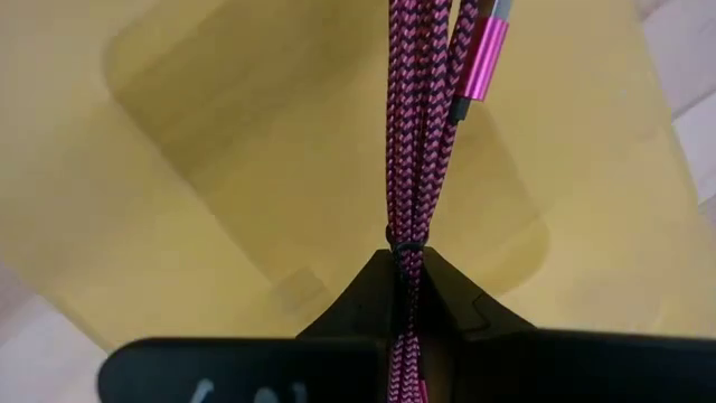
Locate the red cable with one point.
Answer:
(420,123)

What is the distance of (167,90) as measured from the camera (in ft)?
0.389

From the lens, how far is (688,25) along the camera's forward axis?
13.6cm

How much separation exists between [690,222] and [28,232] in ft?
0.873

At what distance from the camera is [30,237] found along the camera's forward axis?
4.93 inches

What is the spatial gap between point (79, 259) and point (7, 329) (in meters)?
0.039

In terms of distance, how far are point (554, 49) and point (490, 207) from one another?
0.205 ft

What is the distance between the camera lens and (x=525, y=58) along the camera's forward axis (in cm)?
13.1

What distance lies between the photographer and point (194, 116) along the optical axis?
0.122 metres

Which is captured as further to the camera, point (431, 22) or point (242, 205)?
point (242, 205)

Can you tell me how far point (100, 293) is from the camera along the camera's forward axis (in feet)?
0.440

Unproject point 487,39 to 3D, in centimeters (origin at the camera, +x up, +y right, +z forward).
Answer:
(3.2, 2.4, 7.0)

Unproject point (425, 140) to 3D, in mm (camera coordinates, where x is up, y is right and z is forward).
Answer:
(13, 13, 74)

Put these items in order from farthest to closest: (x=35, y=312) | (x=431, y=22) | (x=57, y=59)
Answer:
(x=35, y=312) → (x=57, y=59) → (x=431, y=22)

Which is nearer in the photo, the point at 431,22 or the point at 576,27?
the point at 431,22

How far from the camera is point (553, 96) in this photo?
0.136 meters

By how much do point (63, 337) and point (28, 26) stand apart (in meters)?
0.109

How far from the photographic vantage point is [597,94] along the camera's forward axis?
138 mm
